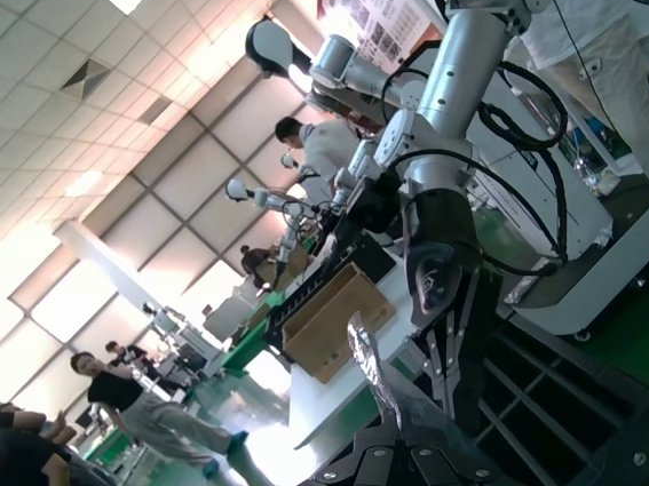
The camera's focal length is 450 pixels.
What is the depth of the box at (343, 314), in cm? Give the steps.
Physical size ≈ 30.3 cm
Edge pixels: (296, 362), (373, 285)
Size in the image = sqrt((373 - 296)^2 + (362 - 285)^2) = 109 px
Distance = focal length * physical size / size in the image = 450 * 30.3 / 109 = 125.1 cm
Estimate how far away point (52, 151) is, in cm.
491.7
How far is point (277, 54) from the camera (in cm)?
145.0
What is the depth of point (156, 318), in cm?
588.8
